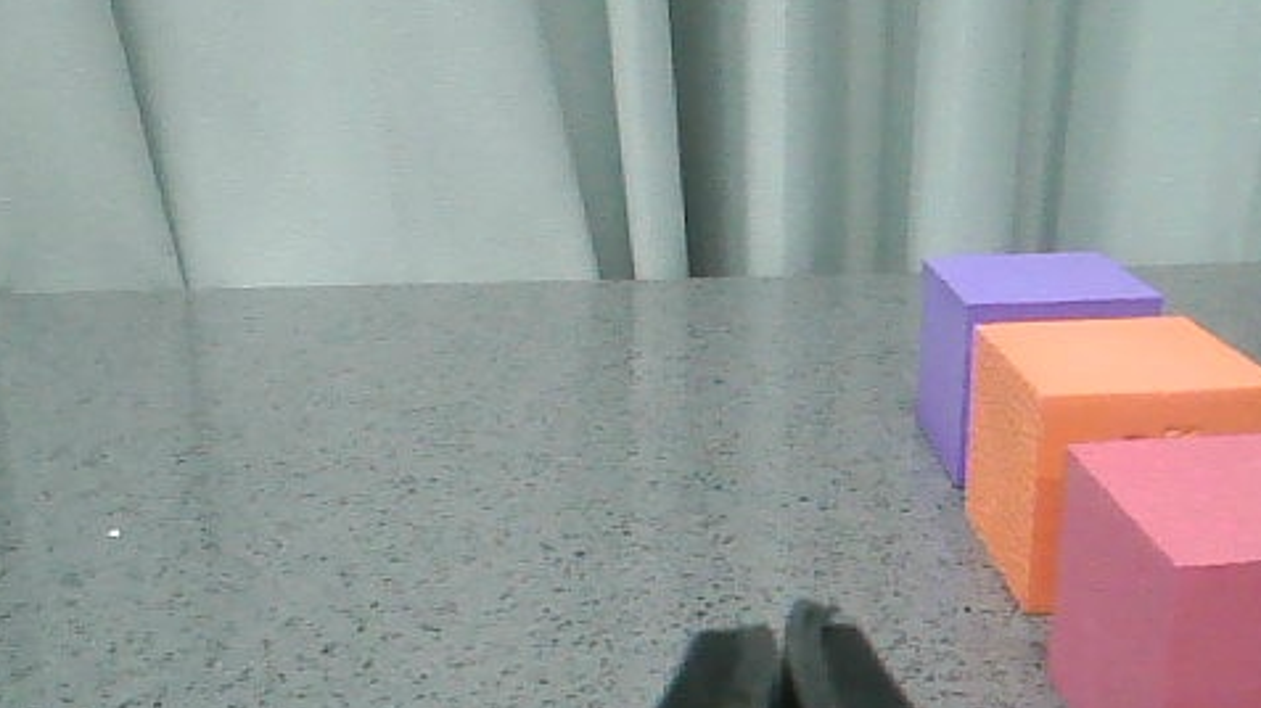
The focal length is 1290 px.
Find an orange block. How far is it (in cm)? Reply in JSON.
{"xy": [1056, 384], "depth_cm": 31.6}
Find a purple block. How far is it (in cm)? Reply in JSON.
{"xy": [974, 291], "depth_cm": 39.6}
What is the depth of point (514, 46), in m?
0.607
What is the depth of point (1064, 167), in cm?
68.6
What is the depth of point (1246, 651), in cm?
23.5
